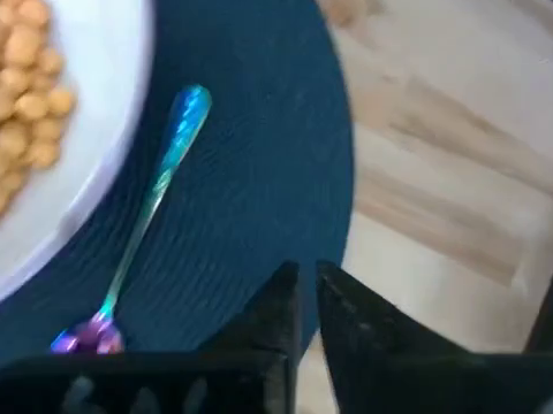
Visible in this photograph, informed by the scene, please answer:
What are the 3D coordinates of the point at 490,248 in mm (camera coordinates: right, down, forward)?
(139, 27, 242)

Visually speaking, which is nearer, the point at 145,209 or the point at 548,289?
the point at 145,209

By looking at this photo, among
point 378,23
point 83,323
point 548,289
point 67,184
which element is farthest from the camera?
point 548,289

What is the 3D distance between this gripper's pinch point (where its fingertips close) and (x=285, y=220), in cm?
9.9

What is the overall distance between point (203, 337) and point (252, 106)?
4.99 inches

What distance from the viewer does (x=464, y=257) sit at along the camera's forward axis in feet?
0.780

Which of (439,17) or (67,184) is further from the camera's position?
(439,17)

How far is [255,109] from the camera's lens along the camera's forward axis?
20.2 cm

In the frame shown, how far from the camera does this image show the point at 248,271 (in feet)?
0.667

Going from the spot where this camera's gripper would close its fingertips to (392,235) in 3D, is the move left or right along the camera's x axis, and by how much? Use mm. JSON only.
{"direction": "right", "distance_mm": 60}

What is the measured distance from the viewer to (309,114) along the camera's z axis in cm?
20.9

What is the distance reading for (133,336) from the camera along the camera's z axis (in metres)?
0.190

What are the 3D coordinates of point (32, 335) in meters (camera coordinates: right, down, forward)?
(-0.120, 0.063, 0.180)

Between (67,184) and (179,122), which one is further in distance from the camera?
(179,122)

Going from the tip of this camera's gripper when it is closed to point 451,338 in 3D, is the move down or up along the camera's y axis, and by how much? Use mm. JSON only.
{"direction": "down", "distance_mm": 64}

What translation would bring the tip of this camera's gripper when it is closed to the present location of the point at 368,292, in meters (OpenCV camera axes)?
(0.010, -0.001, -0.028)

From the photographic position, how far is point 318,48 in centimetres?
21.1

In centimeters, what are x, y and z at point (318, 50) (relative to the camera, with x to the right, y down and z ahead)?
(2.4, -8.9, 21.1)

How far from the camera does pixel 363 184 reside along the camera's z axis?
22.0cm

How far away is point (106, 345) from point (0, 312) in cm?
5.3

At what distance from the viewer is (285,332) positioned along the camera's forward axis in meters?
0.064

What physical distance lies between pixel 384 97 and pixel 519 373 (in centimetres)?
21.0

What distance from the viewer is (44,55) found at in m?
0.159

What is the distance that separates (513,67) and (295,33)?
0.152 m

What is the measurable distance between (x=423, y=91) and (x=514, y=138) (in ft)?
0.242

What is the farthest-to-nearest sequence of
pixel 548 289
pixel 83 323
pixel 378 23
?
pixel 548 289 > pixel 378 23 > pixel 83 323

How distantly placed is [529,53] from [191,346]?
0.932ft
